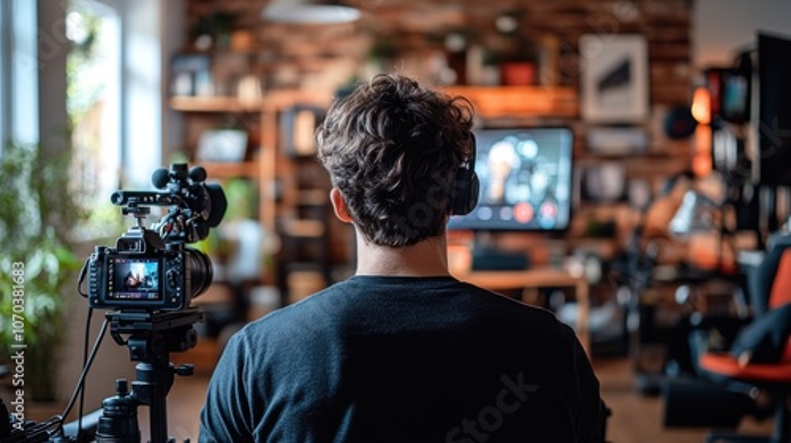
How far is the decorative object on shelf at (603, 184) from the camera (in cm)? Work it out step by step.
Edges: (580, 181), (626, 181)
Actual size ≈ 32.6 cm
Size in the image = 626 - 580 = 46 px
Focal length ≈ 1040 px
Distance from the camera = focal length * actual size / size in the image = 1040 * 32.6 / 46 = 737.0 cm
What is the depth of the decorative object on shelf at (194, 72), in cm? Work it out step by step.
Edges: (170, 83), (212, 83)
Actual size ≈ 29.9 cm
Size in the image = 212 - 170 = 42 px
Distance from the camera = focal length * actual size / size in the image = 1040 * 29.9 / 42 = 740.4 cm
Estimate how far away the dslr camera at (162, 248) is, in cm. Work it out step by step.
Edges: (80, 274), (213, 274)
Actual size ≈ 21.2 cm
Size in the image = 213 - 80 = 133 px
Distance from the camera = focal length * actual size / size in the image = 1040 * 21.2 / 133 = 165.8 cm
